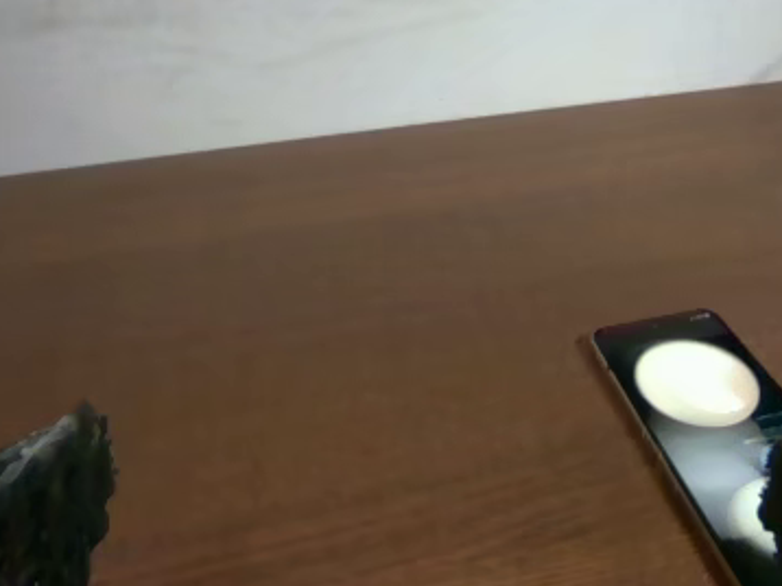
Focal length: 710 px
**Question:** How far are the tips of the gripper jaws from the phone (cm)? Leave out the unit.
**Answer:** 26.0

